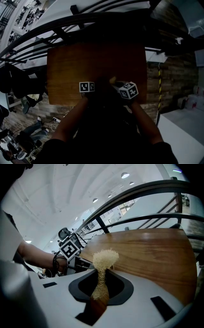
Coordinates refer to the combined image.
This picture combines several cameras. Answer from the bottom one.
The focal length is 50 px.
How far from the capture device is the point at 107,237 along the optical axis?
503 millimetres

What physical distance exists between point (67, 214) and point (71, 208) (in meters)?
0.703

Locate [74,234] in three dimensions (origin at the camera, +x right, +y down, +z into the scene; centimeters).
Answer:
(-64.6, -26.6, 109.8)

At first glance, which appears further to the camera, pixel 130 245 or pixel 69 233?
pixel 69 233

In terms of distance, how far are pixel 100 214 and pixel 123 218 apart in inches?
66.41

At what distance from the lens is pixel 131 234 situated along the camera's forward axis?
319 mm

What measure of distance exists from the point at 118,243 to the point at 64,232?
1.017 metres

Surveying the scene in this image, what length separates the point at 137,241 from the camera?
24.9 centimetres

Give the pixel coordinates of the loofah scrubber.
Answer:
[105,258]

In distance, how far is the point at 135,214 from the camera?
1287 millimetres

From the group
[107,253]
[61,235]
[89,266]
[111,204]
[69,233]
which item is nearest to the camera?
[107,253]

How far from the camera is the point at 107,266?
0.098 meters

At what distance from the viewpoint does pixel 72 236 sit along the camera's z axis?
1.014m

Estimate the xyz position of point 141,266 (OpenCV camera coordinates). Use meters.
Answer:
(0.174, 0.091, 0.161)

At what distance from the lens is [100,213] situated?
48.9 cm

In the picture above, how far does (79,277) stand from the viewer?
0.063 metres

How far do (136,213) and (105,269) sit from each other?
201.0cm

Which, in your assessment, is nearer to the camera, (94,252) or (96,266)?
(96,266)
